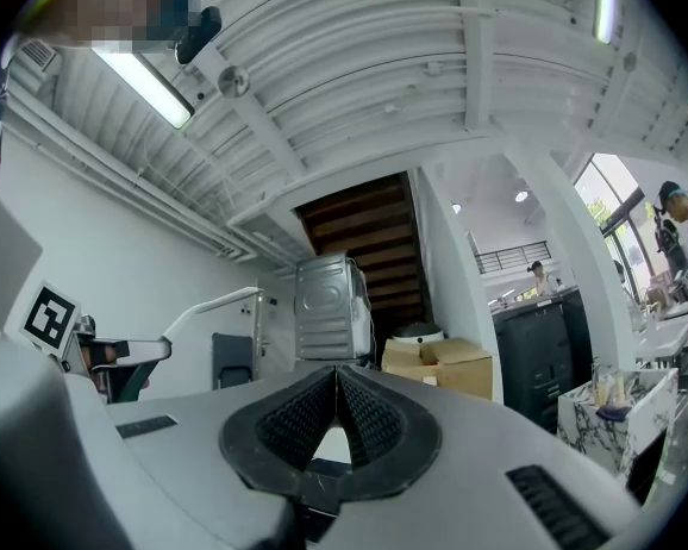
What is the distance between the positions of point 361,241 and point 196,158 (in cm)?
195.7

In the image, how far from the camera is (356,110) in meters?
1.143

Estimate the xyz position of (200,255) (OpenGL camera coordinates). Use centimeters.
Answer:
(-183.1, 25.2, -193.6)

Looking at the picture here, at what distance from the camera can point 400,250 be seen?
7.077 ft

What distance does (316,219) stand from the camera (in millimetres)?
2035

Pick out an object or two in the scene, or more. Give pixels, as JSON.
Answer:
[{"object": "squeegee", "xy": [214, 304]}]

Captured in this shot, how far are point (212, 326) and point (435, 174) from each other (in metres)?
2.907

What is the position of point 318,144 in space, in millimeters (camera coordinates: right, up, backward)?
(-228, 1169, -1400)

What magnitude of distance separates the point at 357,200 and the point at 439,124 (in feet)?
3.573

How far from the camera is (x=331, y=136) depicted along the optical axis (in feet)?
4.392

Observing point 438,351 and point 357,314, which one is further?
point 357,314

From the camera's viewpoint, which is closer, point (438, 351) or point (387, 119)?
point (438, 351)

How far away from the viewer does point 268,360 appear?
8.625 ft

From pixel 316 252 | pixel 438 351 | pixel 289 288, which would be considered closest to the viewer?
pixel 438 351

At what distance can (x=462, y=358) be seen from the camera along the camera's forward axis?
722mm

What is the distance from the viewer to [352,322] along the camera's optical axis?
1254mm

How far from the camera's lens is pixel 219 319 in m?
2.023

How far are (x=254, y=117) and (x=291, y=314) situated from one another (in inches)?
125.77
